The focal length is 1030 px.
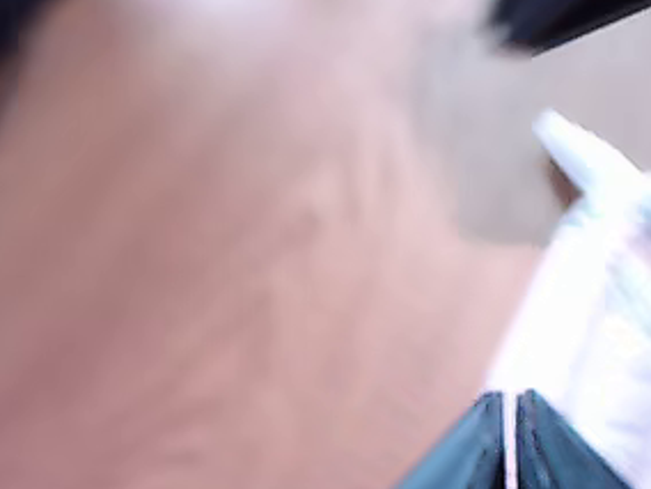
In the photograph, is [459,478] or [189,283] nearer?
[459,478]

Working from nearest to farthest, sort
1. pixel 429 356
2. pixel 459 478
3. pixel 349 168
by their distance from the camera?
pixel 459 478, pixel 429 356, pixel 349 168

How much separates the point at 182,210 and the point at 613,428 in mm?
169

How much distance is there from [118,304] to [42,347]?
27mm

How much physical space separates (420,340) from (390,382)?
0.054 feet

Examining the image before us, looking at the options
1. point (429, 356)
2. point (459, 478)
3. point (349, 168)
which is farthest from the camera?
point (349, 168)

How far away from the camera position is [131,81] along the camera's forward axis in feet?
1.352

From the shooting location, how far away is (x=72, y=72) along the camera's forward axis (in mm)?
421

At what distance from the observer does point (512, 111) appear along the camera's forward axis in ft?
1.213

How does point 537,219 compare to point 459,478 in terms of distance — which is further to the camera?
point 537,219

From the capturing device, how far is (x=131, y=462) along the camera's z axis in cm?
32.9

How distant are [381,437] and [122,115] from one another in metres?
0.166

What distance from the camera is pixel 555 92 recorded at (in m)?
0.370

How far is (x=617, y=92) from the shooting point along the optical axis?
0.365m

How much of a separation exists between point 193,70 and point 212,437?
0.152 meters

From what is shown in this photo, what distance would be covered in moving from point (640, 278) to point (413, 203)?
84mm

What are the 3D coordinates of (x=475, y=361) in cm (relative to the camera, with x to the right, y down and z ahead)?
(4.7, 3.7, 32.2)

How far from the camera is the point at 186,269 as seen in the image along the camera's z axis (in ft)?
1.187

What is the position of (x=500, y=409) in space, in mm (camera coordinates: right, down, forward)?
(21, 20, 124)

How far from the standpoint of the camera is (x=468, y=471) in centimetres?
10.7

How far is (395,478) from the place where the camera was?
1.012ft

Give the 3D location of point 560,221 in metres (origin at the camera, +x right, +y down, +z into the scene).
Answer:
(0.079, -0.008, 0.342)
